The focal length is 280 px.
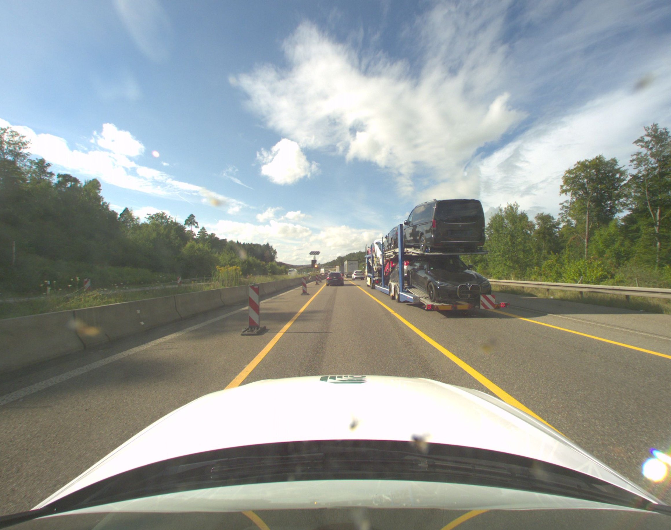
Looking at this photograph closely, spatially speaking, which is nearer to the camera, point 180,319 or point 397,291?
point 180,319

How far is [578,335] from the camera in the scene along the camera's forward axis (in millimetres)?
6012

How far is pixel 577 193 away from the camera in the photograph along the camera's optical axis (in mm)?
63473

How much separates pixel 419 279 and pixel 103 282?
3646 cm

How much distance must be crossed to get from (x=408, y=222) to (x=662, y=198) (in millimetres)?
64832

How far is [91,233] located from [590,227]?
328 feet

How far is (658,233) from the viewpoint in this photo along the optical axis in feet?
159

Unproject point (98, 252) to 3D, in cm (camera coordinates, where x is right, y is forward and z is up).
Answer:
(-2843, 3443, 152)

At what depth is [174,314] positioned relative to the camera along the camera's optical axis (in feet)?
30.2

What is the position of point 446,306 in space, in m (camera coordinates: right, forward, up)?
(3.32, 8.34, -1.23)

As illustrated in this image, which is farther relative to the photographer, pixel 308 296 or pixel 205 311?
pixel 308 296

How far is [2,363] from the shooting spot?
14.9 ft

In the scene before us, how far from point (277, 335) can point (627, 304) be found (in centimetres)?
1184

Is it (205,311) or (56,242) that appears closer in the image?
(205,311)

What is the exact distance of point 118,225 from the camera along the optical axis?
190ft

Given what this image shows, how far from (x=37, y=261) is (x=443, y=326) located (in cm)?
3950

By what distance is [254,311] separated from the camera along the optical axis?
7.30m

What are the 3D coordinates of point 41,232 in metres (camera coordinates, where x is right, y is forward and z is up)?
(-40.64, 39.72, 4.38)

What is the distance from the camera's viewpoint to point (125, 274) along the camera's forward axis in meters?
38.6

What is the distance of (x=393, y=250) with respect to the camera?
47.9ft

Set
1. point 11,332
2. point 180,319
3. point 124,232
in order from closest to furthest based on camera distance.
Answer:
1. point 11,332
2. point 180,319
3. point 124,232

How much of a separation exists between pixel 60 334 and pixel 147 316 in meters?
2.44

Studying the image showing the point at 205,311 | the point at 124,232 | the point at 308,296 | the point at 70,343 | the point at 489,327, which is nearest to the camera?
the point at 70,343
